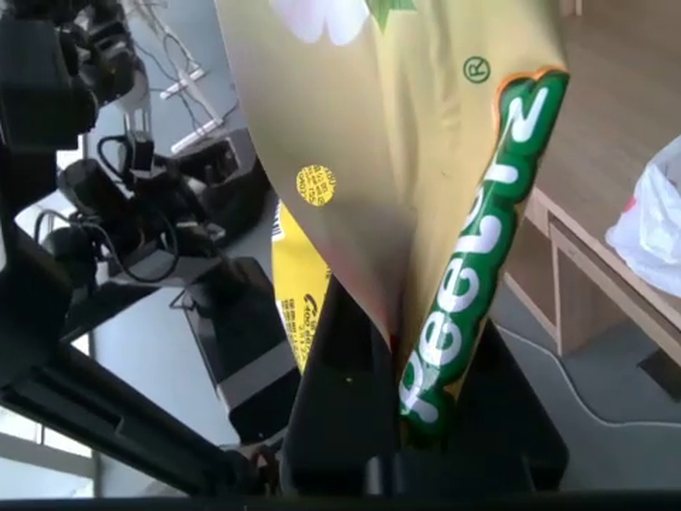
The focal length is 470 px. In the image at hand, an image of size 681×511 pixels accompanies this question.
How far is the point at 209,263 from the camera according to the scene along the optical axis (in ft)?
2.108

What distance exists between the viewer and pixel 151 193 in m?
0.563

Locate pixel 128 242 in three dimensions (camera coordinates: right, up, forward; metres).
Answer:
(-0.261, 0.017, 0.557)

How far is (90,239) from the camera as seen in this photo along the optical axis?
547 millimetres

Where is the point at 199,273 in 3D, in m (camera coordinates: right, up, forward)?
(-0.200, -0.024, 0.641)

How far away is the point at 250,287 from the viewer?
0.706 meters

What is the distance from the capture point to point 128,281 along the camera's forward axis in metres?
0.579

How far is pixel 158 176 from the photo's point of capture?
0.566 meters

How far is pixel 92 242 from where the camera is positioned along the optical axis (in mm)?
550

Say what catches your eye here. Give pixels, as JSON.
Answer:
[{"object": "snack packet", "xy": [464, 213]}]

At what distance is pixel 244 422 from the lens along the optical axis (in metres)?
0.605
